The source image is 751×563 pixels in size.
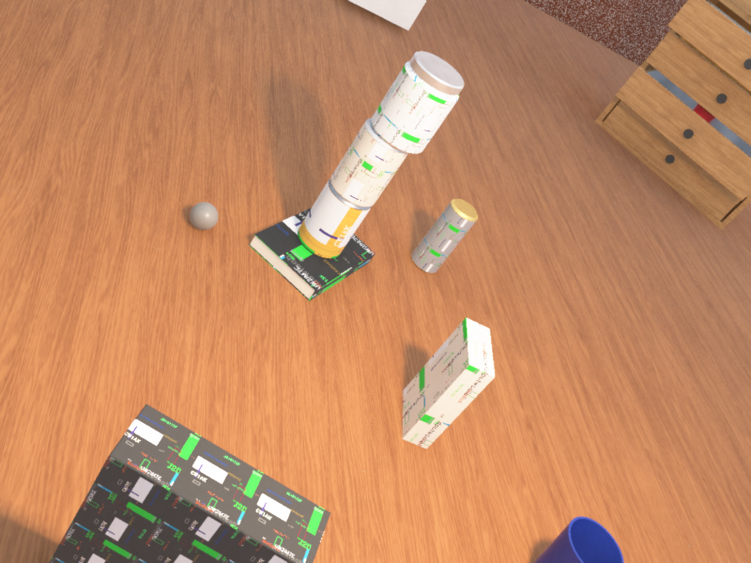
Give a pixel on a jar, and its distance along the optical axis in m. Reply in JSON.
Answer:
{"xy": [417, 102], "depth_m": 1.022}

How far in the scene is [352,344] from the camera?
1126 mm

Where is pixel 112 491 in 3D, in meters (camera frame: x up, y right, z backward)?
(-0.151, -0.189, -0.568)

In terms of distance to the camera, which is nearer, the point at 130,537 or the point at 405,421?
the point at 130,537

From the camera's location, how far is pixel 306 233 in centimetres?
118.0

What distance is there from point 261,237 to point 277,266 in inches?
1.91

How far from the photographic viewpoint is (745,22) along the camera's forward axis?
246.7cm

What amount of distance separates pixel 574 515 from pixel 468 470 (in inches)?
6.96

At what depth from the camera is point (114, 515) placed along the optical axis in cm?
58.2

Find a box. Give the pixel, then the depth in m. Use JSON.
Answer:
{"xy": [448, 383], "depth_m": 0.987}

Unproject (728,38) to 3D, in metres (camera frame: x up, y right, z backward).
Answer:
(0.636, 0.924, -2.071)

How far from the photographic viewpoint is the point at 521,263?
1573mm

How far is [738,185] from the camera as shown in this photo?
7.264 ft

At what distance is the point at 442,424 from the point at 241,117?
698mm

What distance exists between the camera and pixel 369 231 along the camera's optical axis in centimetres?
136.4

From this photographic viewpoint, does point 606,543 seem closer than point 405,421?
Yes

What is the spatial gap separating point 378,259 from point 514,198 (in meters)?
0.577

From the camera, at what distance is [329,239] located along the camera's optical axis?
1169mm

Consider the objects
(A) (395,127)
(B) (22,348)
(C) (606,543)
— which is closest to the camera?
(B) (22,348)
